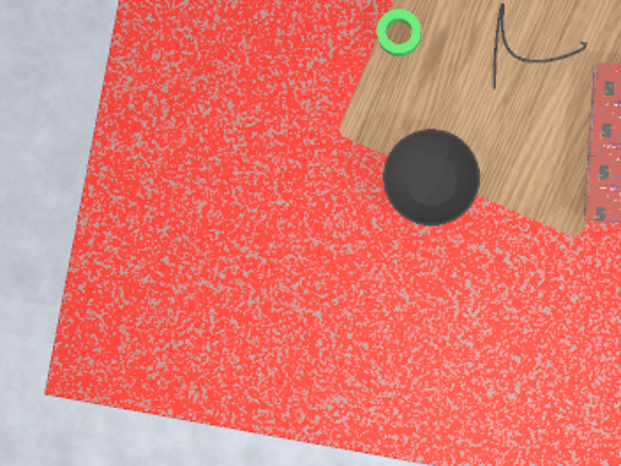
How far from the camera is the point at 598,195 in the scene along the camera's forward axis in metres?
1.250

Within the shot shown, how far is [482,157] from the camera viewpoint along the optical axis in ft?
4.253

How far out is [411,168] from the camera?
4.273ft

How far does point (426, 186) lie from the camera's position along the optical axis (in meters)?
1.299

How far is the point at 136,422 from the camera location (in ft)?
6.593
